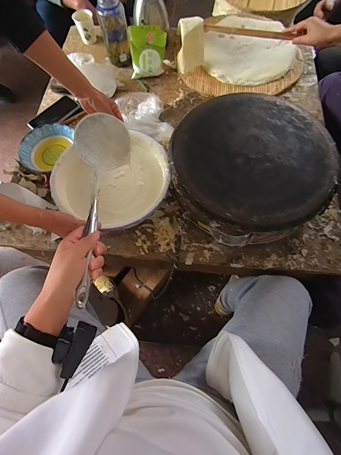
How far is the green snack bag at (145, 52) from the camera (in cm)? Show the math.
Edges: (146, 25), (146, 78)
Real size ≈ 17.3 cm
Size in the image = 78 − 25 = 53 px
Focal length ≈ 250 px
Distance from the camera = focal length × real size ÷ size in the image = 250 × 17.3 ÷ 53 = 81.6 cm
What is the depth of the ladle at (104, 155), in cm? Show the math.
Edges: (85, 116), (84, 307)
Real size ≈ 34.3 cm
Size in the image = √((85 − 84)² + (307 − 116)²) = 191 px
Distance from the camera = focal length × real size ÷ size in the image = 250 × 34.3 ÷ 191 = 44.9 cm
